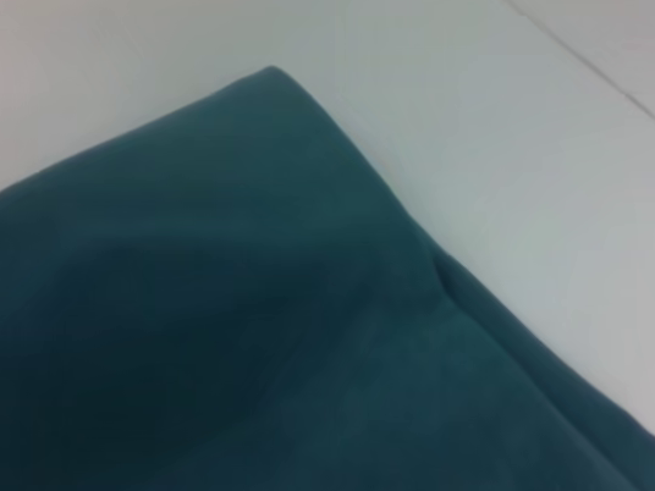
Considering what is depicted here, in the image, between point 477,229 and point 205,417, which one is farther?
point 477,229

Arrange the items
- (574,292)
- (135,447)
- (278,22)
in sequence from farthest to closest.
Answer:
1. (278,22)
2. (574,292)
3. (135,447)

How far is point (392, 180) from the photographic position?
32.1cm

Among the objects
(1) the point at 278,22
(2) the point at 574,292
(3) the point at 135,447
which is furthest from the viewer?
(1) the point at 278,22

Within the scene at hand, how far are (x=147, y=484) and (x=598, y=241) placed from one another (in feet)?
0.698

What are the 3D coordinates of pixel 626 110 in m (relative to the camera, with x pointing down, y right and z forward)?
(-0.067, 0.149, 0.372)

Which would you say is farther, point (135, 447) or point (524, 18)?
point (524, 18)

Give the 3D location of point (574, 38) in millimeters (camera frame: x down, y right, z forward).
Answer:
(-109, 130, 392)

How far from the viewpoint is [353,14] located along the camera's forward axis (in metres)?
0.368

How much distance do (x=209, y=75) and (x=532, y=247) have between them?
16.0cm

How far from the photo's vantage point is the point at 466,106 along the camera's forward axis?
35.2cm

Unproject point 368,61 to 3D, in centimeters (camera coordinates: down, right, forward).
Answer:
(-8.8, 2.0, 35.3)

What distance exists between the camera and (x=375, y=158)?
32.5cm

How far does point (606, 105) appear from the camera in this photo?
371 millimetres

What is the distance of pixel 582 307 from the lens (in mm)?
308

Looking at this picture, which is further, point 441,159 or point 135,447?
point 441,159

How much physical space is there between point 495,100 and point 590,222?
0.074 m

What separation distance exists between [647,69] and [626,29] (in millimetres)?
28

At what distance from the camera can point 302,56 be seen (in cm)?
34.7

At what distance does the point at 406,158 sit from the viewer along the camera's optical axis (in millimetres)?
329

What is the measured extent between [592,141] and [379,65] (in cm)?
10.8

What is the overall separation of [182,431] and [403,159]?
0.155 m

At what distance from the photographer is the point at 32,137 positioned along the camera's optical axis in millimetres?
294
